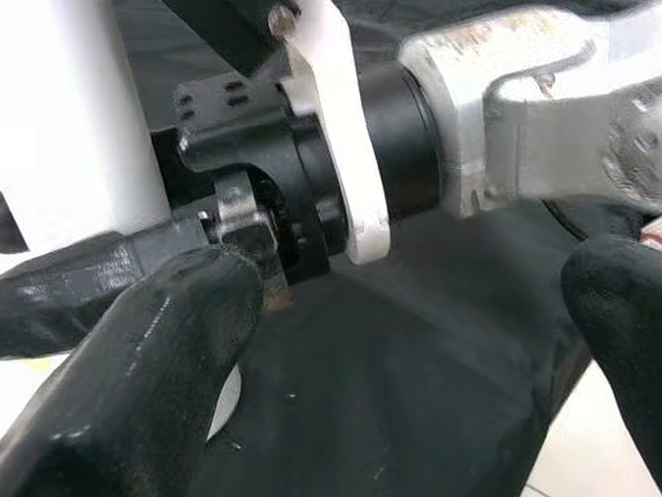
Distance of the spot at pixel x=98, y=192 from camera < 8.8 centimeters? No
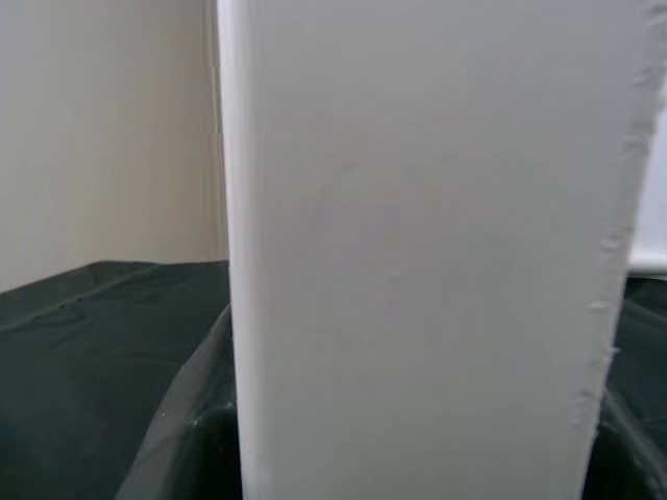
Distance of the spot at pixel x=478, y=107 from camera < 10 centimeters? Yes
